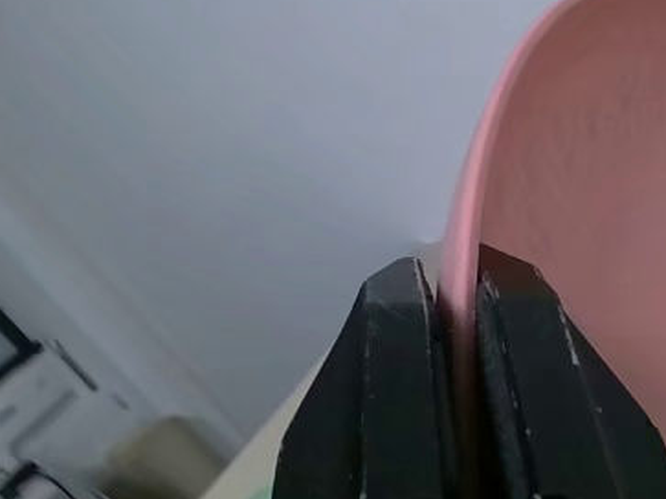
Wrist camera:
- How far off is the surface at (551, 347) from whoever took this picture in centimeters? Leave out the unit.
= 7.0
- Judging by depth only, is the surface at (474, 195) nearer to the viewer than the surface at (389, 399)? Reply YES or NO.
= NO.
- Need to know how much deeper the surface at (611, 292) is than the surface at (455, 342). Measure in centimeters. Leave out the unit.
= 5.6
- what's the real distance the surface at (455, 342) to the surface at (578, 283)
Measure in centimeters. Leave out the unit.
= 5.8
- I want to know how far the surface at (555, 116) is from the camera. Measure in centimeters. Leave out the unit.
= 12.9
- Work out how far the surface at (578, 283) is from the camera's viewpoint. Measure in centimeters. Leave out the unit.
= 12.7
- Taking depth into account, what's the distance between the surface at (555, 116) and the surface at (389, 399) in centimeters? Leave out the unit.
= 8.1
